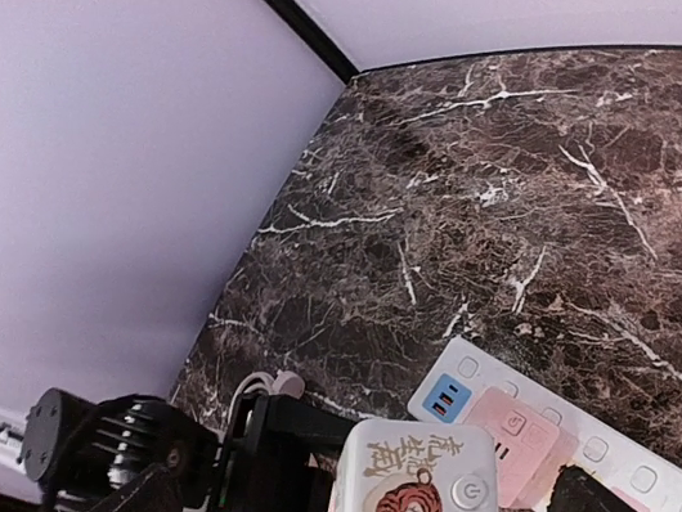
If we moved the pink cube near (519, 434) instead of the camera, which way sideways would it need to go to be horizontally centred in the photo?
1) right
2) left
2
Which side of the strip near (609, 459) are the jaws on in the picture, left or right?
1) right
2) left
2
